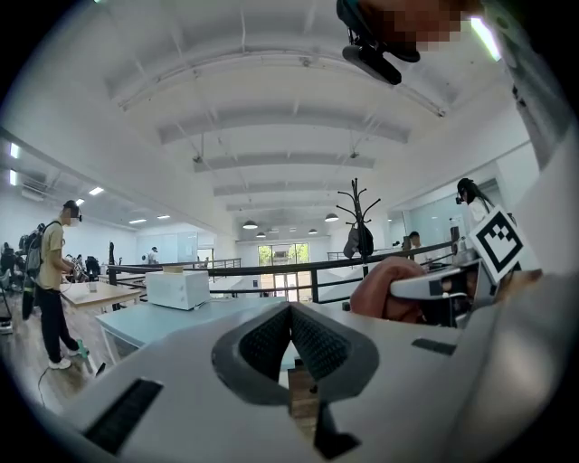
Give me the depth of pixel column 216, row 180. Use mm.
4127 mm.

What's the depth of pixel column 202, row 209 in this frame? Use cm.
405.9 cm.

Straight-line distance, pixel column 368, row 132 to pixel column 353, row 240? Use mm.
2870 mm.

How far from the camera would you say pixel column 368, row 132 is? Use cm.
236.6 cm.

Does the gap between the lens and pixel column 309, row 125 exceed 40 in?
Yes.

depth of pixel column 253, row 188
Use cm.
480.1 cm.

